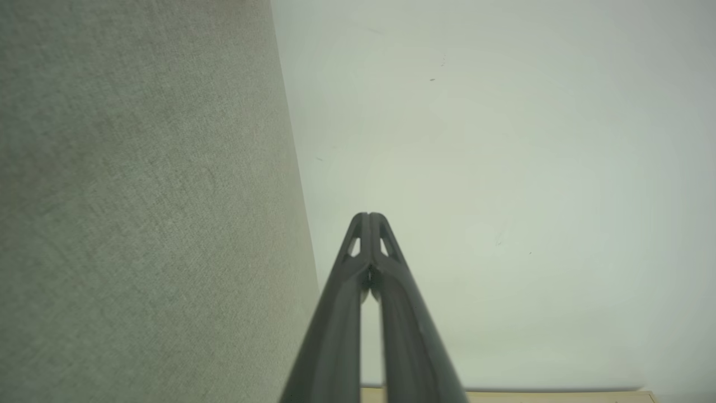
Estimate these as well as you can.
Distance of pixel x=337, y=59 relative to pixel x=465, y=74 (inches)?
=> 8.4
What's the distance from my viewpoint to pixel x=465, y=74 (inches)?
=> 17.5
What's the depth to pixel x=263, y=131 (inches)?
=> 11.8
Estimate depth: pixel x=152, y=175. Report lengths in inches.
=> 6.0
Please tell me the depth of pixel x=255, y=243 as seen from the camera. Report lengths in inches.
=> 11.2
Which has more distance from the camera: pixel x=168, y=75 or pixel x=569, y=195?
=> pixel x=569, y=195
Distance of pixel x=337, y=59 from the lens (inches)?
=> 18.0
